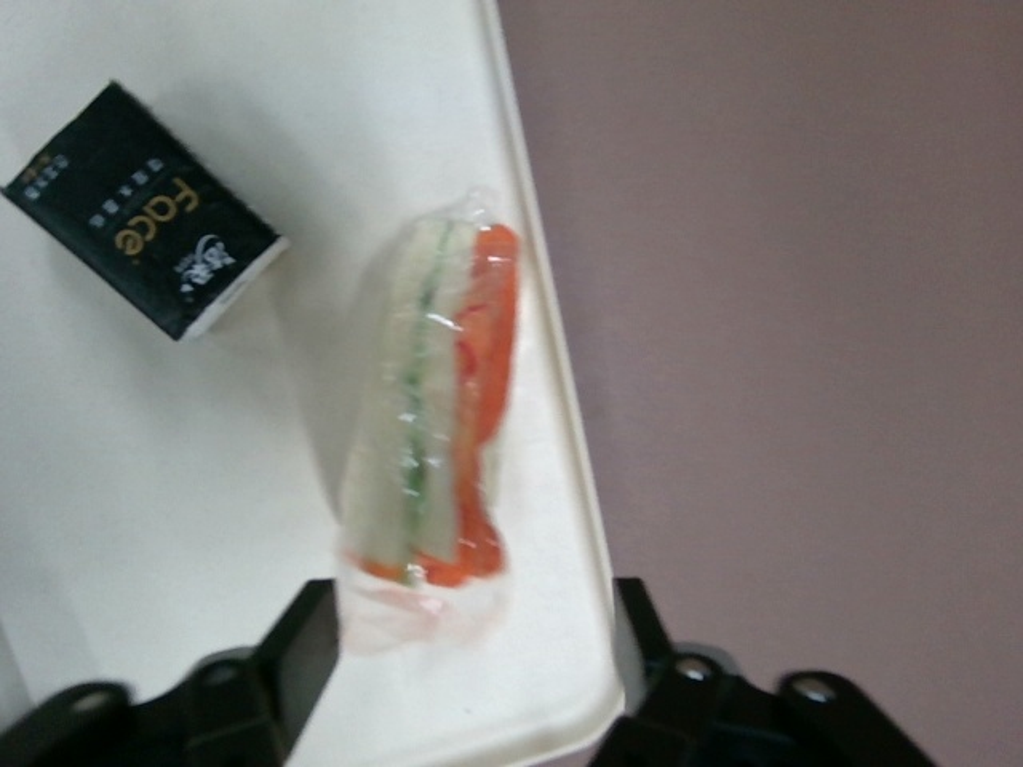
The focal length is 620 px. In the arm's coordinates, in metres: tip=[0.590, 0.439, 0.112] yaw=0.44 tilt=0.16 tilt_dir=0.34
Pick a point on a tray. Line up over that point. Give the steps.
Tray: pixel (144, 478)
Going straight down, the gripper lands at: (466, 526)
Offset right in the picture: about -0.128 m
Offset up in the picture: about 0.004 m
Picture right, in the arm's axes = (cos(yaw), sin(yaw)) = (cos(0.44), sin(0.44)) = (0.905, 0.426)
Picture up, in the arm's axes = (-sin(yaw), cos(yaw)) = (-0.426, 0.905)
Move = offset right * picture right + offset up * picture up = -0.128 * (0.905, 0.426) + 0.004 * (-0.426, 0.905) = (-0.118, -0.051) m
Target = tip + move = (0.590, 0.439) + (-0.118, -0.051) = (0.472, 0.388) m
Length of the move = sqrt((-0.118)^2 + (-0.051)^2) = 0.129 m
Lined up to begin with (within 0.02 m)? 0.129 >= 0.02, so no
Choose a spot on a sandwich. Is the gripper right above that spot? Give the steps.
Sandwich: pixel (433, 433)
Going straight down, the gripper lands at: (466, 526)
Offset right in the picture: about -0.010 m
Offset up in the picture: about 0.031 m
Picture right, in the arm's axes = (cos(yaw), sin(yaw)) = (cos(0.44), sin(0.44)) = (0.905, 0.426)
Picture up, in the arm's axes = (-sin(yaw), cos(yaw)) = (-0.426, 0.905)
Move = offset right * picture right + offset up * picture up = -0.010 * (0.905, 0.426) + 0.031 * (-0.426, 0.905) = (-0.022, 0.024) m
Target = tip + move = (0.590, 0.439) + (-0.022, 0.024) = (0.568, 0.463) m
Length of the move = sqrt((-0.022)^2 + 0.024^2) = 0.033 m
Lined up (within 0.02 m)? 0.033 >= 0.02, so no
